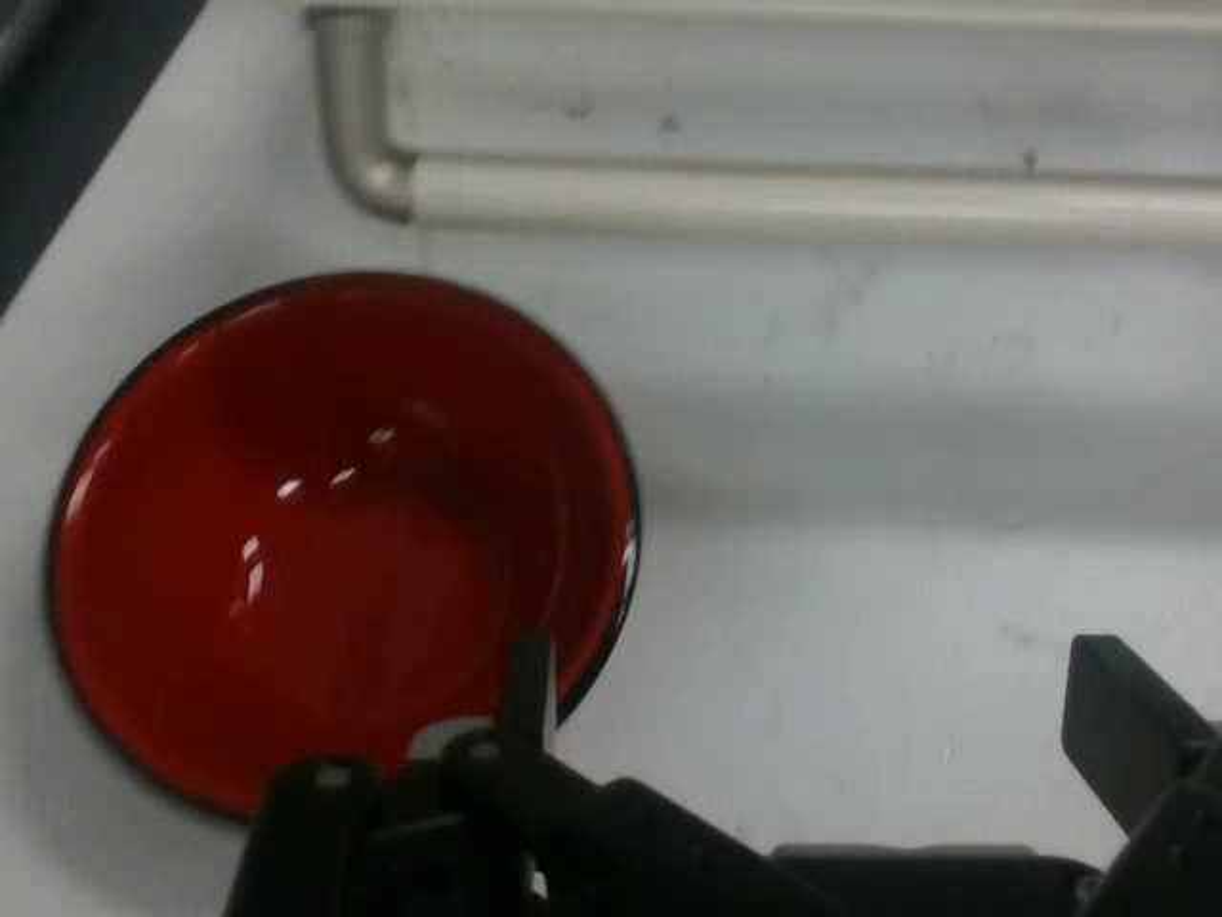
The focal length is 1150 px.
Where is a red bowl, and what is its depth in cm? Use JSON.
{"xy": [344, 547], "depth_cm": 36.1}
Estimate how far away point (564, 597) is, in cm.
32.6
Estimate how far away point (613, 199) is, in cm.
29.3
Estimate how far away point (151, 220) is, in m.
0.410
